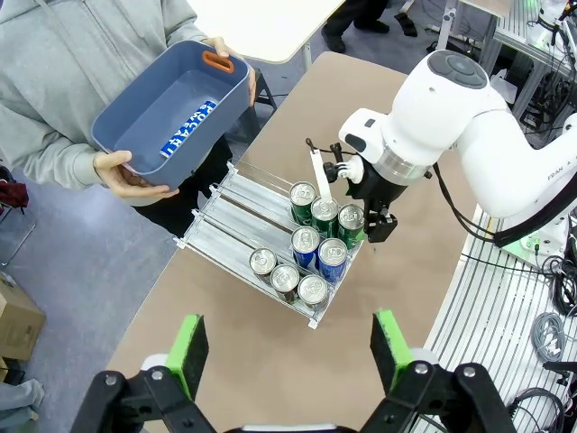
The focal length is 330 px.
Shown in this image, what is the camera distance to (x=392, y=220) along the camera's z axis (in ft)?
1.605

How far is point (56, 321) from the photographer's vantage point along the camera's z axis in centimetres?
162.4

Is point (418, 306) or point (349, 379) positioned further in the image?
point (418, 306)

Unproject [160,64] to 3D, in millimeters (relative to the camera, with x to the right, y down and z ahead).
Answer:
(-268, -322, 587)

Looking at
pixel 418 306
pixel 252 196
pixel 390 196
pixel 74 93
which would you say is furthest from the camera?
pixel 252 196

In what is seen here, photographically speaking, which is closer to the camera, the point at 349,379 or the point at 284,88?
the point at 349,379

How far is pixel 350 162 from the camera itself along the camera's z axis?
16.95 inches

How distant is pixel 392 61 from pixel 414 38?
43.3cm

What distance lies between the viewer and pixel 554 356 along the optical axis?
616 millimetres

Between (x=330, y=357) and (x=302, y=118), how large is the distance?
61.4cm

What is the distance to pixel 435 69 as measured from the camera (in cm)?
29.0

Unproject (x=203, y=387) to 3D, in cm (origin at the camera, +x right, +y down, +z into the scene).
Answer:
(-18.5, 36.0, 61.7)

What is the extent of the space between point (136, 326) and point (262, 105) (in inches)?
70.83

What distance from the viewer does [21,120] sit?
453 millimetres

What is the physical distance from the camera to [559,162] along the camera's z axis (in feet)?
0.934

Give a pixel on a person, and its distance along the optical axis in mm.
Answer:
[55,72], 441 mm

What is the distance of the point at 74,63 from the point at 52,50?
0.054 meters

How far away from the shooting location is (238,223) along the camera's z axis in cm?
75.5

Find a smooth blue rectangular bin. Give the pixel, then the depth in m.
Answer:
(135, 109), 0.596 m
